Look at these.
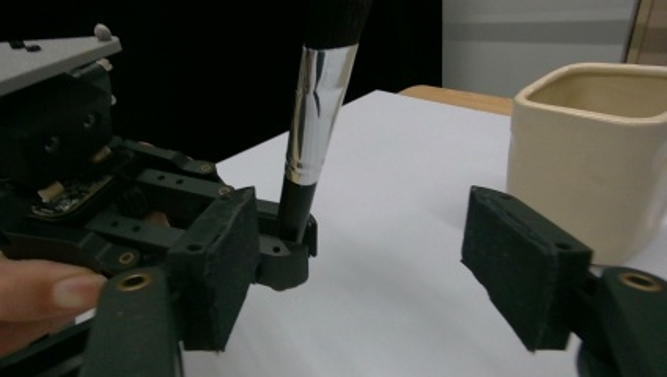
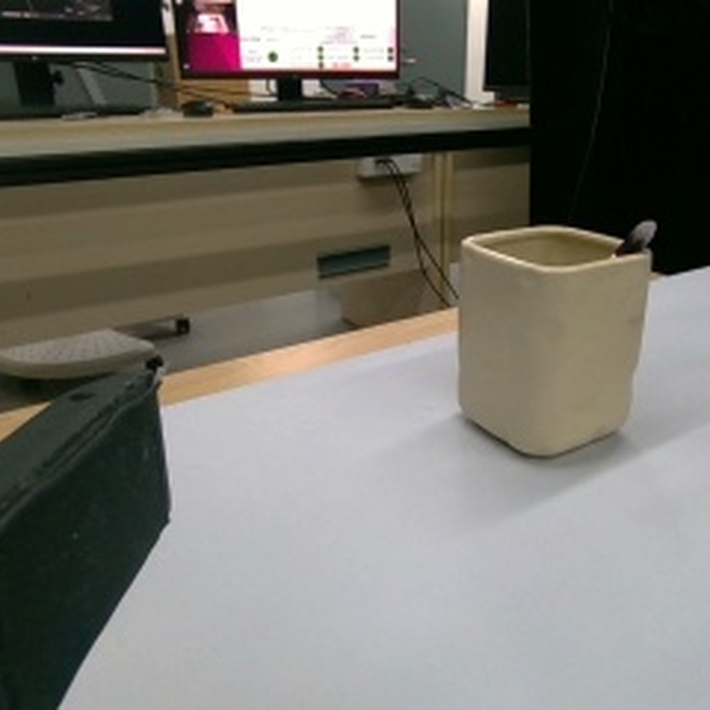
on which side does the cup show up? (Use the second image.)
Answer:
right
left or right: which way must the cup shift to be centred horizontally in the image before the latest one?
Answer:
left
